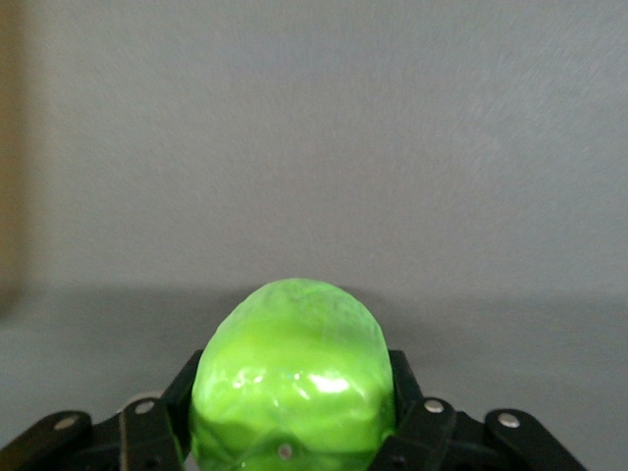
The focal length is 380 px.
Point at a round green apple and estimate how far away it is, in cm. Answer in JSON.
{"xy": [292, 388], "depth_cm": 11.9}
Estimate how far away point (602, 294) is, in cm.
17.7
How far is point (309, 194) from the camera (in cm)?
17.8
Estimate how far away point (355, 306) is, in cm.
15.9
